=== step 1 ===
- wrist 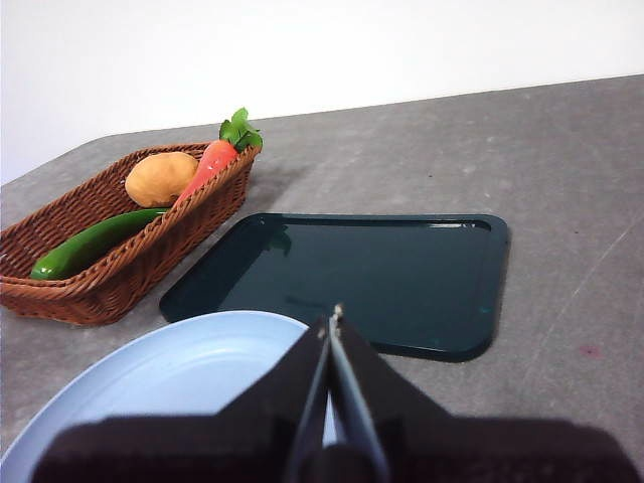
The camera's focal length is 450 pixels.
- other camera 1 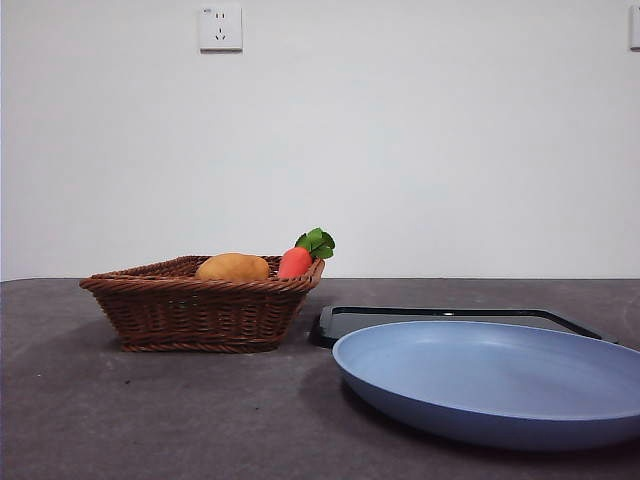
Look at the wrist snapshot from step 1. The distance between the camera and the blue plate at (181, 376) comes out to 315mm.
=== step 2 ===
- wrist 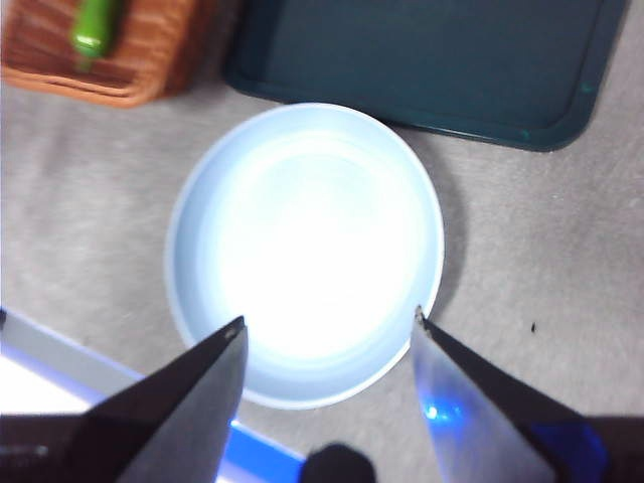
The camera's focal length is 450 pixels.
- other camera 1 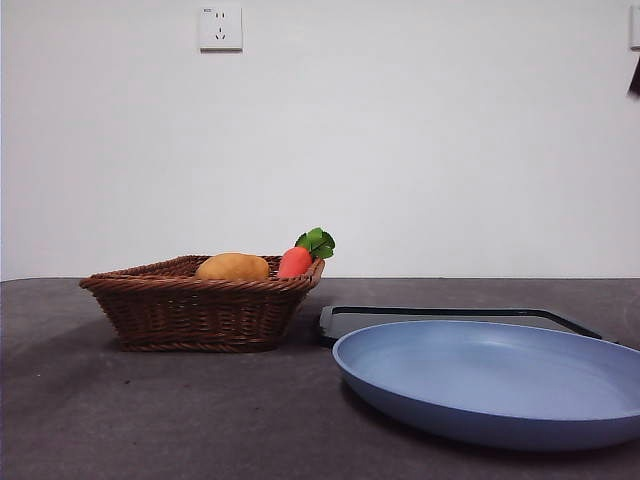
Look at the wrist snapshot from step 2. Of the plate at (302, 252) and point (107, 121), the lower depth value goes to the plate at (302, 252).
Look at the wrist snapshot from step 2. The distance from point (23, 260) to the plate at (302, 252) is 285mm.
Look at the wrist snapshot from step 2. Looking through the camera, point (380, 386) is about 292mm away.
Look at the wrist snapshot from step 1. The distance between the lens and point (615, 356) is 252mm.
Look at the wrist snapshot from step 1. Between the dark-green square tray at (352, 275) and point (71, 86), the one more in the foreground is the dark-green square tray at (352, 275).
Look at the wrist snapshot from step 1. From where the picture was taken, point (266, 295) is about 367mm away.
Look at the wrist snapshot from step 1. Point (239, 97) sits 839mm from the camera.
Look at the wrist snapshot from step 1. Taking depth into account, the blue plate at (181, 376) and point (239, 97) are 637mm apart.
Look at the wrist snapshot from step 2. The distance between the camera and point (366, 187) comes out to 312mm.
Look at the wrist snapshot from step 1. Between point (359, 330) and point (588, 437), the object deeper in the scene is point (359, 330).
